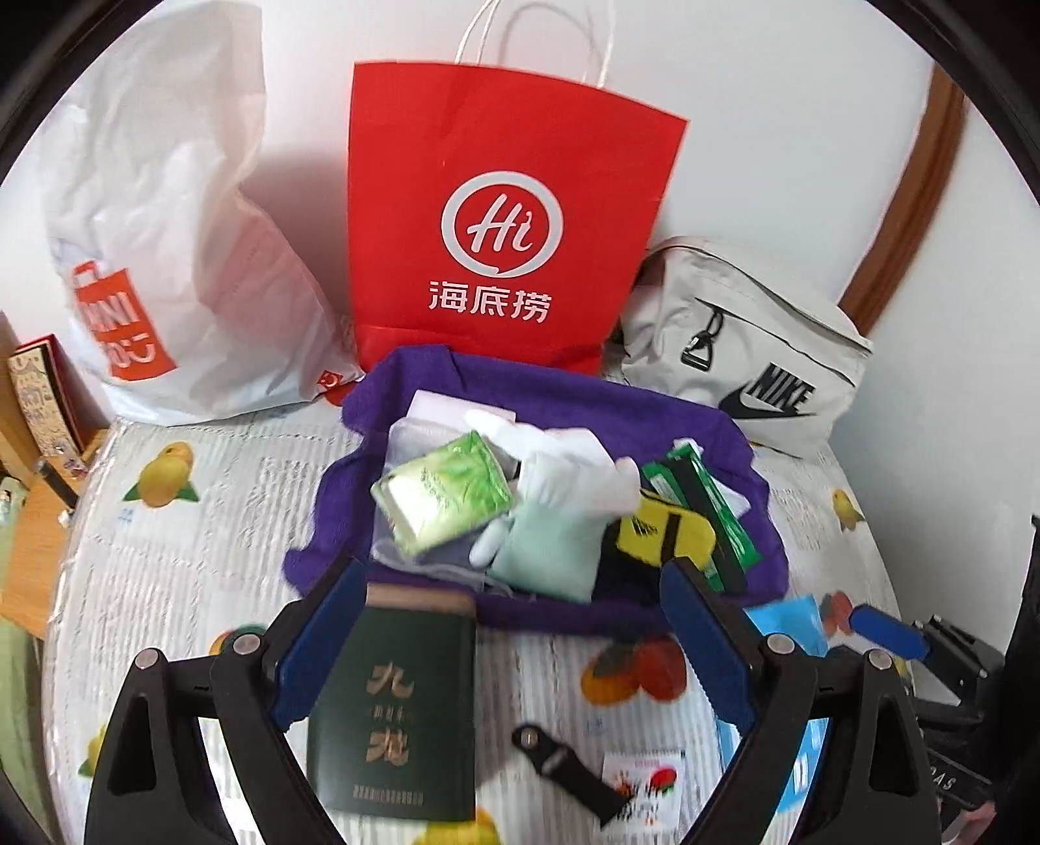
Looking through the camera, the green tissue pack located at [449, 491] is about 23cm away.
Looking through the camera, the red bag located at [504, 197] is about 23cm away.
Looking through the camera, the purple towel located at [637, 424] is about 37cm away.
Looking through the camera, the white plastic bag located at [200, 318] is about 18cm away.
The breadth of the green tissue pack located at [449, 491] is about 8cm.
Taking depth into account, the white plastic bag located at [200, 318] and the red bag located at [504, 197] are 21cm apart.
